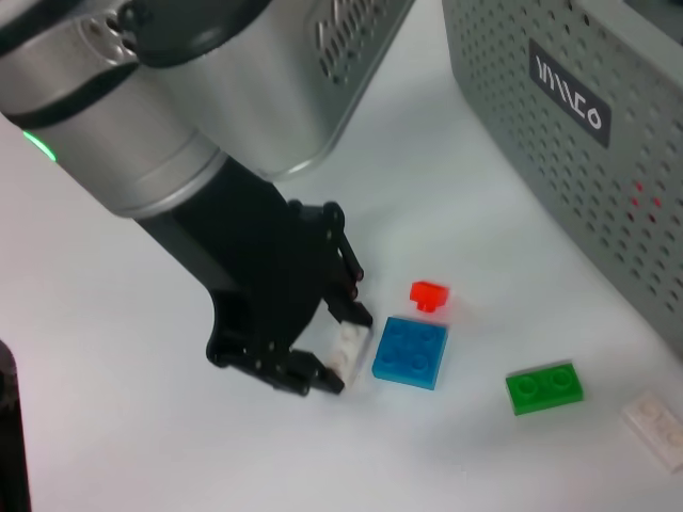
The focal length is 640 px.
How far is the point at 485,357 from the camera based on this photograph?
12.58 inches

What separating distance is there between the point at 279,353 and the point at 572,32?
168 millimetres

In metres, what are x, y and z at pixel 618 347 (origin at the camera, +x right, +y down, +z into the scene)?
(0.127, 0.041, 0.307)

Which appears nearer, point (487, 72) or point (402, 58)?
point (487, 72)

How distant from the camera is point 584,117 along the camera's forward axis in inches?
10.21

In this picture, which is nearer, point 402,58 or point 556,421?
point 556,421

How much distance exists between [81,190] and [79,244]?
1.89 inches

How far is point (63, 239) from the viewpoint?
43.2 cm

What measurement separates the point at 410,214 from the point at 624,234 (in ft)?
0.427

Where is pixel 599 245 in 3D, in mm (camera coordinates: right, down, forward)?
(116, -6, 301)

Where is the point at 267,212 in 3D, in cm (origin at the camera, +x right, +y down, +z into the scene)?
(-3.1, -1.8, 24.5)

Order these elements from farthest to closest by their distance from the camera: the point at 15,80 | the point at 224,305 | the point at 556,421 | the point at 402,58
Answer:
the point at 402,58 > the point at 556,421 > the point at 224,305 > the point at 15,80

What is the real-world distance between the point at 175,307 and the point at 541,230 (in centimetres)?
21.2

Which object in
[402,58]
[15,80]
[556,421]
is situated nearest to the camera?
[15,80]

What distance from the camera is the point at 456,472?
29.5cm

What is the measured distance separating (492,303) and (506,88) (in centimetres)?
10.8

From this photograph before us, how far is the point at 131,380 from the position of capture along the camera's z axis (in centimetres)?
36.2

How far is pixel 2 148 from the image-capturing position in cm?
49.8

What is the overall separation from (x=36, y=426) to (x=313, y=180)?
0.212 m

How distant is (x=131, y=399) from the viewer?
355 mm

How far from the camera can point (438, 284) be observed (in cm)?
34.7

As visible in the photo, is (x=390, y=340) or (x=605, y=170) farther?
(x=390, y=340)

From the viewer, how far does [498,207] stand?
363 millimetres
